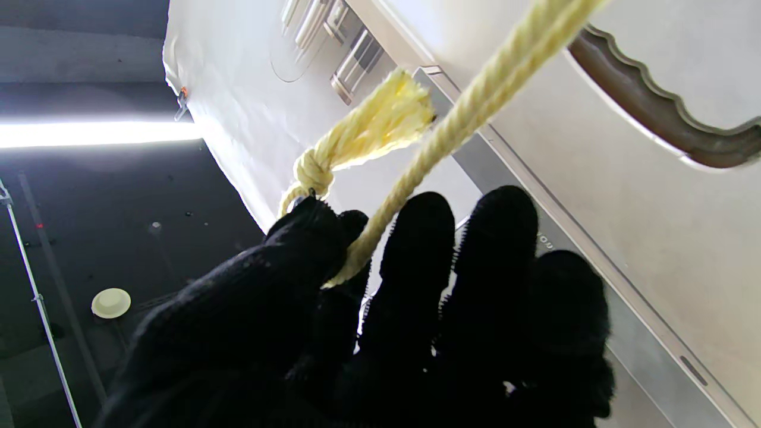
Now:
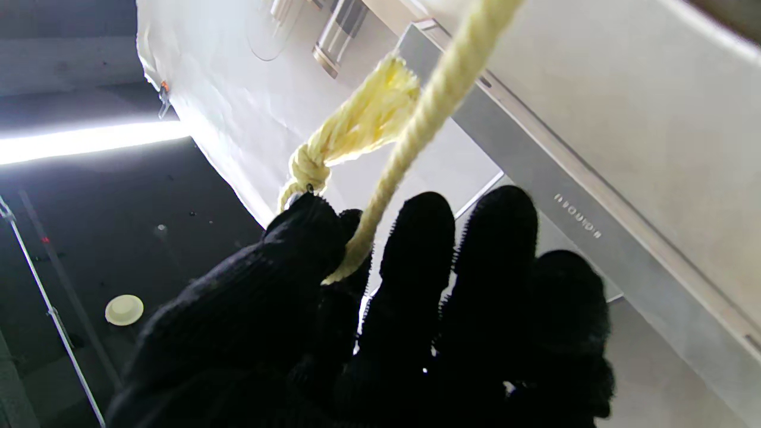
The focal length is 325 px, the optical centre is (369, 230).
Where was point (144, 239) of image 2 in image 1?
[137, 235]
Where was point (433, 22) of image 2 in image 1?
[438, 69]
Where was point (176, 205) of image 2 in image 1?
[173, 204]
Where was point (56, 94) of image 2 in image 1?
[67, 85]
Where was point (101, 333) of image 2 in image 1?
[85, 324]
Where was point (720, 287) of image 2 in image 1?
[660, 313]
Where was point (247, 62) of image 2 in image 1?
[268, 81]
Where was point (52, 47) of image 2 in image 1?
[69, 40]
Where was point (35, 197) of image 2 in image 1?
[34, 182]
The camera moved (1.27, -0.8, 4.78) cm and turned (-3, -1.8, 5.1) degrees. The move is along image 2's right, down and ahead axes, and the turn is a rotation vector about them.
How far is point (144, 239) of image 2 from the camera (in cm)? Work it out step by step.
In image 1: (137, 235)
Lens distortion: small
Corrected for the turn = (137, 235) rotated by (3, 1.8, -5.1) degrees = (153, 238)
Parallax in x = 153 - 144 = 9 px, too small to triangulate
Estimated depth ~ 152.4 cm
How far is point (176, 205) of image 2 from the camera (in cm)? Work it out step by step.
In image 1: (173, 204)
Lens distortion: small
Corrected for the turn = (173, 204) rotated by (3, 1.8, -5.1) degrees = (184, 204)
Parallax in x = 184 - 176 = 8 px, too small to triangulate
Estimated depth ~ 167.4 cm
